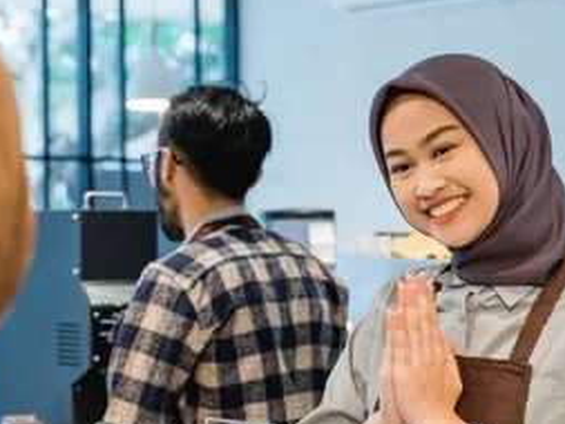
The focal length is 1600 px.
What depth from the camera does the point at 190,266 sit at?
9.57 ft

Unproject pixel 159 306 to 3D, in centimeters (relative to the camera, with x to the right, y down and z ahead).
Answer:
(-22, 17, 288)

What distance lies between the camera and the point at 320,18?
366 inches

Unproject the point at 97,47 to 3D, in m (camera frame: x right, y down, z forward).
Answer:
(-1.11, -0.98, 9.59)

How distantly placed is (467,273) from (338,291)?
948mm

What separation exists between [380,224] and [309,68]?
1162mm

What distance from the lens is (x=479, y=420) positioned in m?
2.12

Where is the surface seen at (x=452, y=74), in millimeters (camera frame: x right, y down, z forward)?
(231, -187, 2189)

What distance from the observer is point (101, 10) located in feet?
31.4

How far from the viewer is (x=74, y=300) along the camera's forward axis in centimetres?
468

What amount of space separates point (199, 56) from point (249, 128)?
694 cm

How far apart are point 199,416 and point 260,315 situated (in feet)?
0.70

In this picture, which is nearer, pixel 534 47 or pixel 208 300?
pixel 208 300

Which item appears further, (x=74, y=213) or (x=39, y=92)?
(x=39, y=92)

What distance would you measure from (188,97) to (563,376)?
1197 millimetres

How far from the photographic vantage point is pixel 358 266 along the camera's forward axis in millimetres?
7960

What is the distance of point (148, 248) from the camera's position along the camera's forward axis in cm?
487

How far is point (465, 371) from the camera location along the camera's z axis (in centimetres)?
215

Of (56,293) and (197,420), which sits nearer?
(197,420)

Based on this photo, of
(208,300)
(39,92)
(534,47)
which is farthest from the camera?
(39,92)

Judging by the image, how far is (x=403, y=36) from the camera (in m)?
8.72

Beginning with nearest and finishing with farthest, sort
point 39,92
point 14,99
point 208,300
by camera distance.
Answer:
point 14,99, point 208,300, point 39,92

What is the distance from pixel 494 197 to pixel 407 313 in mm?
198
